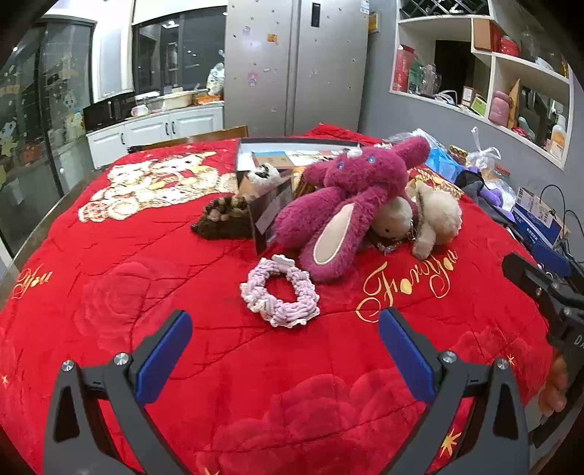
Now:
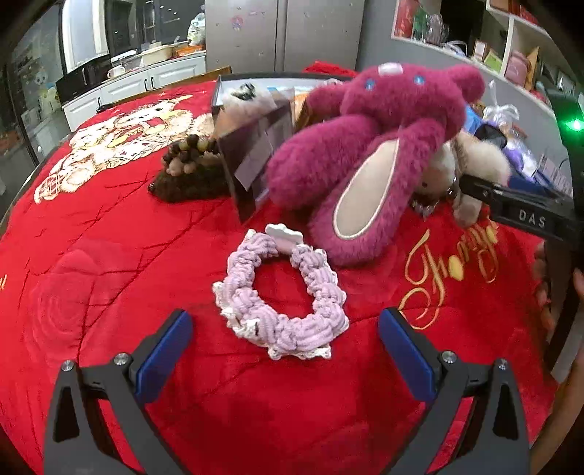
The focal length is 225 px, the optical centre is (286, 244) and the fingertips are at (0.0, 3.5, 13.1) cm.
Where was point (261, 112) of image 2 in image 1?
[273, 186]
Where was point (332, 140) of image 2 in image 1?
[313, 205]
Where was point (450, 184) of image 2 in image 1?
[408, 228]
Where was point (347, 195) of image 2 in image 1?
[321, 238]
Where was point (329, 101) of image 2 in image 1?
[317, 175]
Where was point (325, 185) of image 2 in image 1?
[308, 232]
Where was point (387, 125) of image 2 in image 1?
[350, 192]
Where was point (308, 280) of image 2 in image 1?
[295, 286]
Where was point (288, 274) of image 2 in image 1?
[285, 284]
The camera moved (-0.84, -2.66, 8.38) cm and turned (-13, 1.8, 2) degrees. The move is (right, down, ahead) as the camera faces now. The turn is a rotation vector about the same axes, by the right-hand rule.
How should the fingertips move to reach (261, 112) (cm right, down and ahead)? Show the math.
Match in image 1: (273, 186)
Lens distortion: too large to triangulate
Estimated depth ≈ 11.8 cm
Right of the camera ≈ -1.5 cm
Down from the camera ≈ -7.9 cm
Offset = (right, down, depth) - fingertips = (-1.5, -7.9, 11.8) - (0.0, 3.5, 13.1) = (-1.5, -11.4, -1.3) cm
Would closing now pinch that exact spot? no
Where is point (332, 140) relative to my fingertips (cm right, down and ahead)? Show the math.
Match in image 1: (313, 205)
Lens distortion: too large to triangulate
Estimated depth ≈ 11.1 cm
Right of the camera ≈ 2.5 cm
Down from the camera ≈ -5.6 cm
Offset = (right, down, depth) - fingertips = (2.5, -5.6, 11.1) - (0.0, 3.5, 13.1) = (2.5, -9.1, -2.0) cm
Would closing now pinch that exact spot? no
